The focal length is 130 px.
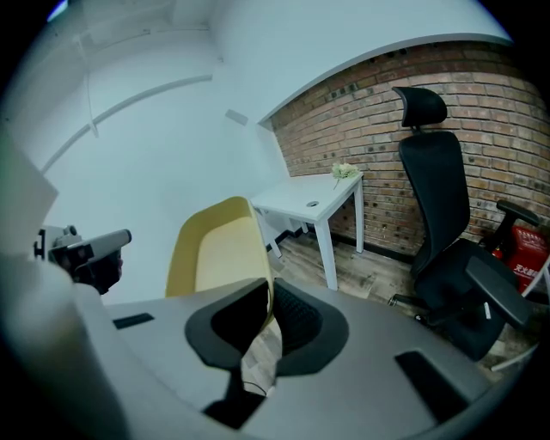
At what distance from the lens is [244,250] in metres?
0.16

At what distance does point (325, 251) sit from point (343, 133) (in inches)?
31.23

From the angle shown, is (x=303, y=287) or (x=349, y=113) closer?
(x=303, y=287)

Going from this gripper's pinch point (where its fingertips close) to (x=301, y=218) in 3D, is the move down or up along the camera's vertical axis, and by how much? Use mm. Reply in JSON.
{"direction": "up", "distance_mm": 48}

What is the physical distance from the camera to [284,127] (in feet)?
3.60

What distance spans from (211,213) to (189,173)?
3.880ft

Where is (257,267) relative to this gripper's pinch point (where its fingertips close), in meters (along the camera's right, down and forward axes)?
(-0.014, 0.006, 0.041)

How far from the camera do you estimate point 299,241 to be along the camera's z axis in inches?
62.80

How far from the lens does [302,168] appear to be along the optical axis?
122.7cm

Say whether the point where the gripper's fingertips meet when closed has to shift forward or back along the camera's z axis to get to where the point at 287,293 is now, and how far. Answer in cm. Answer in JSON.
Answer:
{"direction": "back", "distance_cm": 2.4}

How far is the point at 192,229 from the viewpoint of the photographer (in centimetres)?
17.9

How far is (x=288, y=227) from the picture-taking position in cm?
166.0

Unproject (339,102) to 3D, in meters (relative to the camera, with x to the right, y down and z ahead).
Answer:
(0.418, -0.751, 0.631)

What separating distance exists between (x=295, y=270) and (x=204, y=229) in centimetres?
122.3

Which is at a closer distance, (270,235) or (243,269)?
(243,269)

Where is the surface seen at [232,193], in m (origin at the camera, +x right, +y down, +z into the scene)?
(-0.439, -0.247, 1.294)

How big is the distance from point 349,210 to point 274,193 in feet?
2.21

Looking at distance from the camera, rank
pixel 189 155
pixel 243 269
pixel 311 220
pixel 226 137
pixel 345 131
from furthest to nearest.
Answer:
pixel 226 137
pixel 189 155
pixel 345 131
pixel 311 220
pixel 243 269

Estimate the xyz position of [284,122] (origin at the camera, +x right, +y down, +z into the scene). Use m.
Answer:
(0.085, -0.894, 1.059)

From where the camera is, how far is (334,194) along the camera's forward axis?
652 mm

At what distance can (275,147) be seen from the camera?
1268 millimetres

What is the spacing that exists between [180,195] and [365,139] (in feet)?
5.03

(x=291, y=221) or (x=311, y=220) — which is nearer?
(x=311, y=220)

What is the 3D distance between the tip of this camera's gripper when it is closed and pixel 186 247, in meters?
0.14

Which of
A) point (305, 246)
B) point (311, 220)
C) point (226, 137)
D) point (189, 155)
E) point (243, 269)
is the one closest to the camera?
point (243, 269)

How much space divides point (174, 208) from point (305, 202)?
1.17 m

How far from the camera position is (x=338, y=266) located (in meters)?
1.08
